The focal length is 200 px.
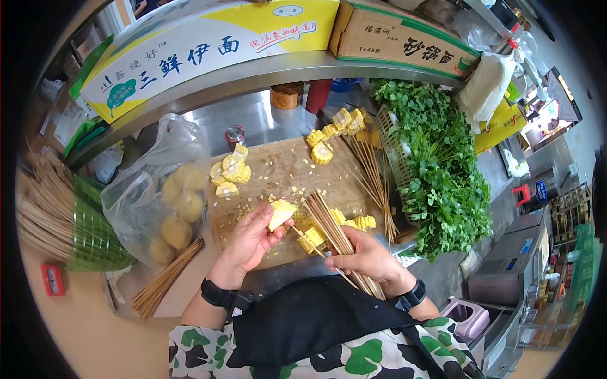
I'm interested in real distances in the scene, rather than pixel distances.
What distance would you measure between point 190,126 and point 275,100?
344 millimetres

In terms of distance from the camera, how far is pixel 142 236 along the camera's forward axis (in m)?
0.328

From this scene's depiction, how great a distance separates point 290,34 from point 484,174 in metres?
1.205

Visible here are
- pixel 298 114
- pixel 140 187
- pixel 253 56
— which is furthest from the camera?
pixel 298 114

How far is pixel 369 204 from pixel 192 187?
1.563 ft

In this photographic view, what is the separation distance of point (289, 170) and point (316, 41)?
0.341 metres

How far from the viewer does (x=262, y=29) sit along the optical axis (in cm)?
24.1

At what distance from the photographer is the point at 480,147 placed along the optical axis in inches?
22.87

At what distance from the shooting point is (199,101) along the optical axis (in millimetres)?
318

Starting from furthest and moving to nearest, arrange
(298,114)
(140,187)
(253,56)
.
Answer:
(298,114) → (140,187) → (253,56)

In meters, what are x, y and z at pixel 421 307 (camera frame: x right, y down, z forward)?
(0.187, 0.192, 0.251)

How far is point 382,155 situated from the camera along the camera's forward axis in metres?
0.567

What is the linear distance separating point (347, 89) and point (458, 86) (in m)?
0.453

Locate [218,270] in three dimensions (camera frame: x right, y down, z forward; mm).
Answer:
(-144, 118, 261)

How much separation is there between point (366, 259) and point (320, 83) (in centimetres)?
49.0

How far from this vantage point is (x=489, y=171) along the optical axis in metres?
0.791

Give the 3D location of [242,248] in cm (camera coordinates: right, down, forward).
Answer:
(-10.2, 8.0, 27.0)

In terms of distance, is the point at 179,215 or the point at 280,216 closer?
the point at 280,216

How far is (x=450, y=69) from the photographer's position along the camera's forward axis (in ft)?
1.262

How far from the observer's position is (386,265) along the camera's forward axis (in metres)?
0.261

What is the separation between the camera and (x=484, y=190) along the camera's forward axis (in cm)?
45.8

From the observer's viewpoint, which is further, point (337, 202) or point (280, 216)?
point (337, 202)

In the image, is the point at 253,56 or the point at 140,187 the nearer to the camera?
the point at 253,56
